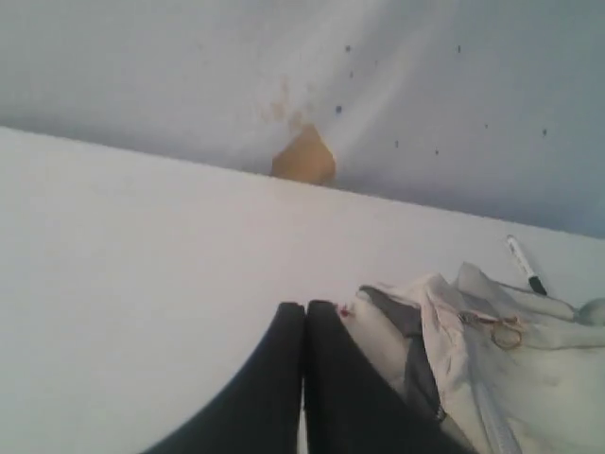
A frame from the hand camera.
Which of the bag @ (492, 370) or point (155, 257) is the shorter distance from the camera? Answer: the bag @ (492, 370)
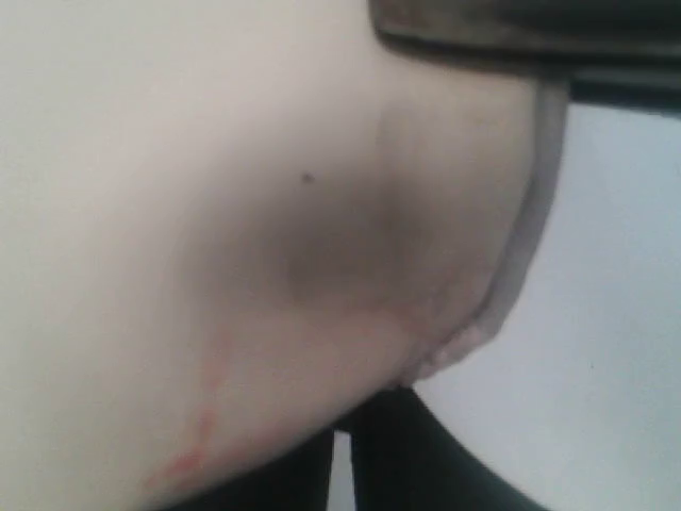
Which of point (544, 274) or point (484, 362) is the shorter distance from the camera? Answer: point (484, 362)
